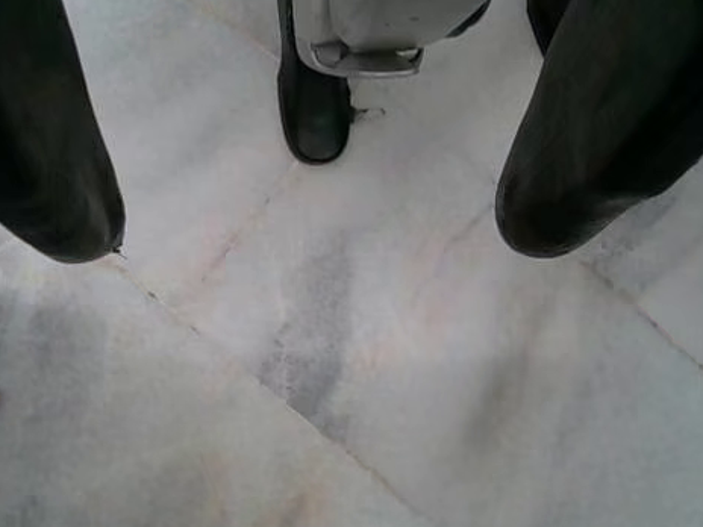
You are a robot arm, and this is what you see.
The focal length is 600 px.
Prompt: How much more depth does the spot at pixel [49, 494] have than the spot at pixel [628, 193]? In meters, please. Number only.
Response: 0.489

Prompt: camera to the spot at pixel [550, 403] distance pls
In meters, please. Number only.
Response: 0.644

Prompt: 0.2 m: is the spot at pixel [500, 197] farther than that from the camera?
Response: No

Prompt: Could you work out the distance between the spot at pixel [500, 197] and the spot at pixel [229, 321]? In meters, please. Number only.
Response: 0.520

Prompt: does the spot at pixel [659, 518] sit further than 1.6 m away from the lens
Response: No

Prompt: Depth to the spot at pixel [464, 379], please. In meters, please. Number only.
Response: 0.632

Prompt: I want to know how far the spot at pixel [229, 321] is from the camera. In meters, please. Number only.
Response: 0.597

